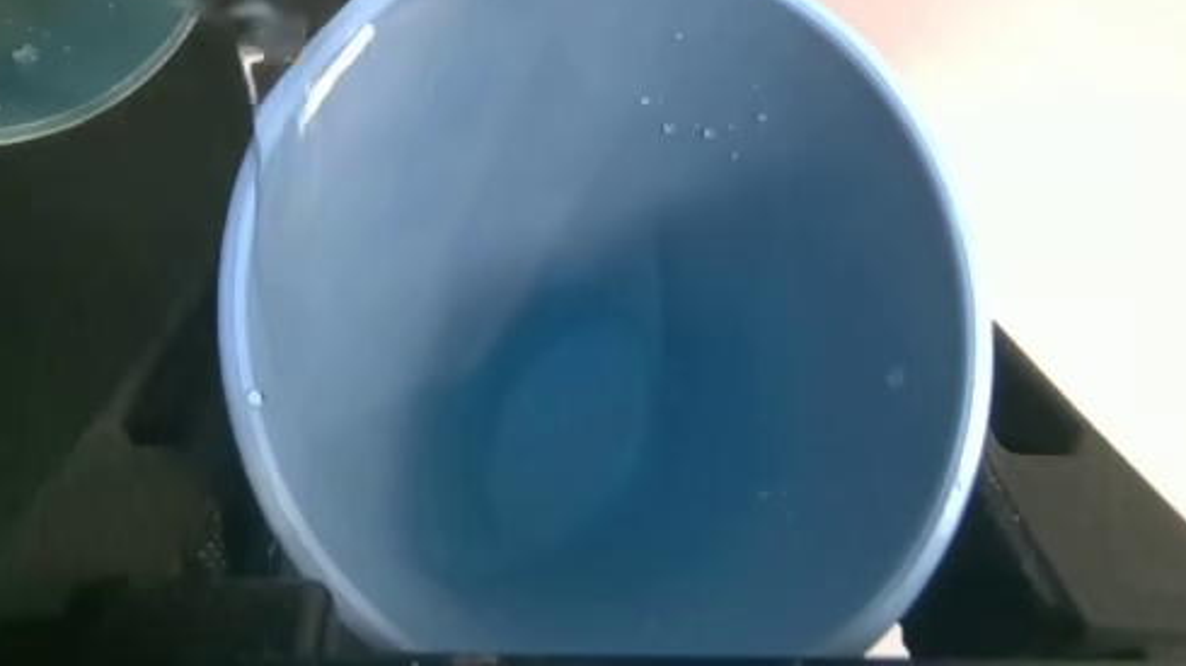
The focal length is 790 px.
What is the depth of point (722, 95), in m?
0.096
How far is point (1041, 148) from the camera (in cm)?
31.0
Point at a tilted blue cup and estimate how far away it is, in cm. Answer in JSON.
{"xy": [603, 289], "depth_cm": 12.6}
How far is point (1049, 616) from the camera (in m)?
0.065
